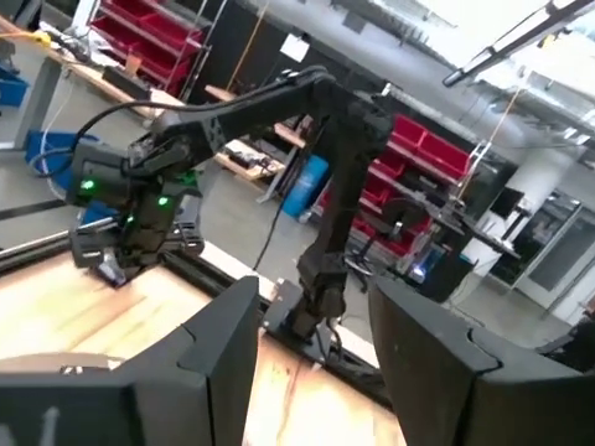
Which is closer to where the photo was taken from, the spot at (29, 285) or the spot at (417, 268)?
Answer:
the spot at (29, 285)
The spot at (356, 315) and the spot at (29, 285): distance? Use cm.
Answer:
approx. 282.7 centimeters
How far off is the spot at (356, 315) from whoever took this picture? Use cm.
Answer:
approx. 311.9 centimeters
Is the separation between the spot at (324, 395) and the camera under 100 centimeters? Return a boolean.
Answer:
true
